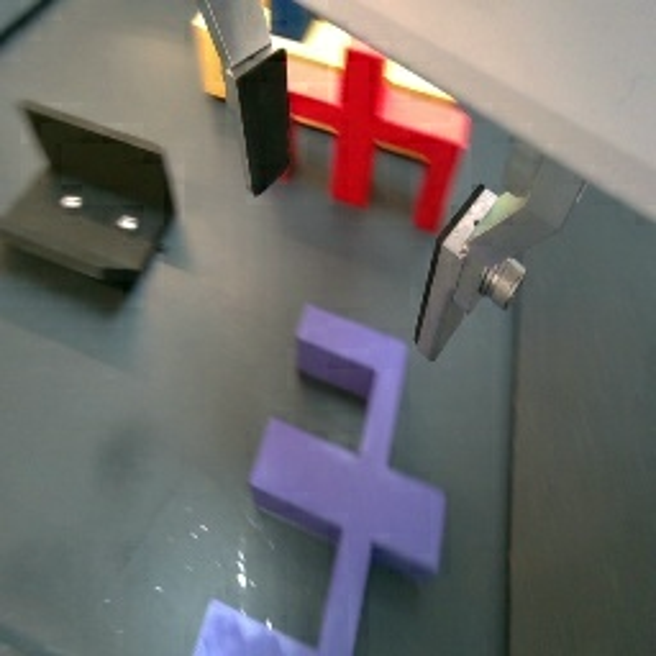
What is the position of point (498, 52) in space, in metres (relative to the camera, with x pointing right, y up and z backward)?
(0.029, 0.033, -0.064)

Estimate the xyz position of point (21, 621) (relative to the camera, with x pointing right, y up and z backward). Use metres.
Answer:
(-0.153, -0.113, -0.203)

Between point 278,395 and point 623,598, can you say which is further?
point 278,395

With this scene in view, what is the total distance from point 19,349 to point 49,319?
2.4 centimetres

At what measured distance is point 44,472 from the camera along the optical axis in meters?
0.23

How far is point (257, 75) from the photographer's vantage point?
0.472ft

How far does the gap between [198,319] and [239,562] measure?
0.424ft

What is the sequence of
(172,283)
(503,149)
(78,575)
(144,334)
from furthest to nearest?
(503,149) > (172,283) > (144,334) > (78,575)

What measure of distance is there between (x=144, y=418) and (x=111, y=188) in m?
0.16

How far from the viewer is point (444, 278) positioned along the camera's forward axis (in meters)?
0.12

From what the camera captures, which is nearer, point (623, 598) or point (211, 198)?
point (623, 598)

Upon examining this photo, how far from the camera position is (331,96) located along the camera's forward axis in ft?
0.97

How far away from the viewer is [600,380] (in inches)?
8.98

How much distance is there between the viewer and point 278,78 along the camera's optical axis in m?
0.15

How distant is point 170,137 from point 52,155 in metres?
0.10

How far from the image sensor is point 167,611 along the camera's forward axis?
8.19 inches

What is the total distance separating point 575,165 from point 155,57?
0.47m

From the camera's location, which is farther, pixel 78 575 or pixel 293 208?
pixel 293 208

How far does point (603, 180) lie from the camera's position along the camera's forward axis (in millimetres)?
62

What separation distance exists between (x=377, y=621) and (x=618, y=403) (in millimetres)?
158

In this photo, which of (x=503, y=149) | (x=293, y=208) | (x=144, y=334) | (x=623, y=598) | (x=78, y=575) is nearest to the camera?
(x=623, y=598)

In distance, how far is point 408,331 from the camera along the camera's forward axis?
0.957 ft

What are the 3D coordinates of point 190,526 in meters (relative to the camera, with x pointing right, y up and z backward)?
(-0.074, -0.085, -0.226)
